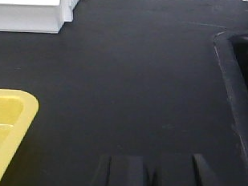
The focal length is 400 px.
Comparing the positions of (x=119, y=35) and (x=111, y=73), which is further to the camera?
(x=119, y=35)

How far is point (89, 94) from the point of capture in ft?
1.536

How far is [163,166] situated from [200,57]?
457 millimetres

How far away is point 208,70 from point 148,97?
0.344 ft

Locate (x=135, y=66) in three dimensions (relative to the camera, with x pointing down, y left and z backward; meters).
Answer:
(-0.036, -0.015, -0.529)

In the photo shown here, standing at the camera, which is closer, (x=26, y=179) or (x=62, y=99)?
(x=26, y=179)

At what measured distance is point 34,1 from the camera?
22.84 inches

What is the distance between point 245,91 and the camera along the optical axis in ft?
1.551

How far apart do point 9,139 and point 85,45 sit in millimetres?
267

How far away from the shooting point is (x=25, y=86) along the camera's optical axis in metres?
0.489

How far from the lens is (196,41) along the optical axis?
23.35 inches

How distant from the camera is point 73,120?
0.424m

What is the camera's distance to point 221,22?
2.155ft

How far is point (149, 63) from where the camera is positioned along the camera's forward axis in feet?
1.756

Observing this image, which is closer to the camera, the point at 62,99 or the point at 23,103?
the point at 23,103

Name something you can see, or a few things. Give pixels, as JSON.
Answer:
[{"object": "tray", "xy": [13, 119]}]

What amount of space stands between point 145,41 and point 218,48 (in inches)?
4.31

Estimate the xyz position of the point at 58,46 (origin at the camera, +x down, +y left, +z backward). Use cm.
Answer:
(-6.9, 9.5, -58.7)
